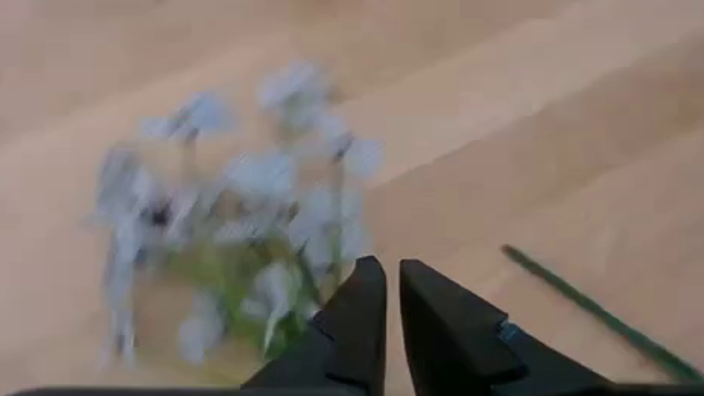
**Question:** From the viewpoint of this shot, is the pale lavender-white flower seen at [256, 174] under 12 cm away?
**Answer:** no

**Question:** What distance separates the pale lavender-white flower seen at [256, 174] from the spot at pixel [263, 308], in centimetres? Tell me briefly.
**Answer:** ~6.7 cm

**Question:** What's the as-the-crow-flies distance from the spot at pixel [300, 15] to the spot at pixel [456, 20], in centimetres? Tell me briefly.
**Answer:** My estimate is 8.9 cm.

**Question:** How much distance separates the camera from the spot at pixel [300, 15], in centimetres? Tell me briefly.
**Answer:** I'd estimate 26.4 cm.

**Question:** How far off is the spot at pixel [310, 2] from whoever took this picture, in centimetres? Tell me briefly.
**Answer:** Close to 26.6 cm.

